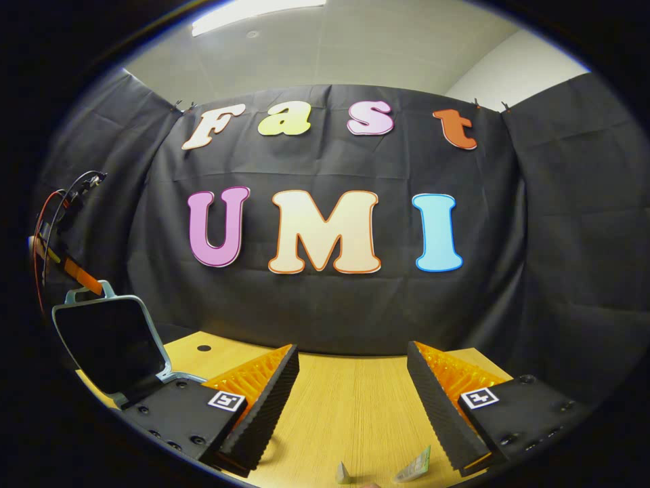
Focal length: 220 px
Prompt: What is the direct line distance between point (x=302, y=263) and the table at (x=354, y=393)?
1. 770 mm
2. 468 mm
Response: 2

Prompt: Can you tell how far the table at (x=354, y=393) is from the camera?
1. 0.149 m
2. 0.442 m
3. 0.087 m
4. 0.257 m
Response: 2

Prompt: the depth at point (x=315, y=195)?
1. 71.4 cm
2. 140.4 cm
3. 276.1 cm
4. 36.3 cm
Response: 1

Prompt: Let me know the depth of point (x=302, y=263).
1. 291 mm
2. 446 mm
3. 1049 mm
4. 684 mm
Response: 4

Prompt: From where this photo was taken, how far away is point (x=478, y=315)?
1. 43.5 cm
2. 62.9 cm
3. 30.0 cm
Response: 2

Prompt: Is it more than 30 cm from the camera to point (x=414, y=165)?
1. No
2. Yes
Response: 2

